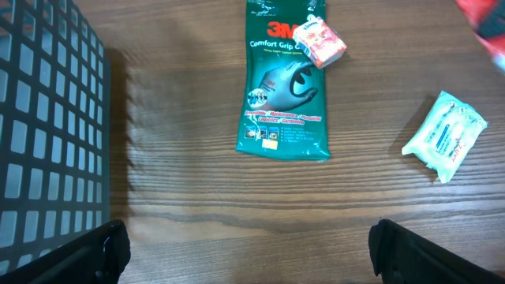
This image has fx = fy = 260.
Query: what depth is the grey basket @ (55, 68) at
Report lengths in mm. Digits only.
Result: 264
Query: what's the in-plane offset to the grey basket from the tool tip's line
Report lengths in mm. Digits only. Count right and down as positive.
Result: -206, -26
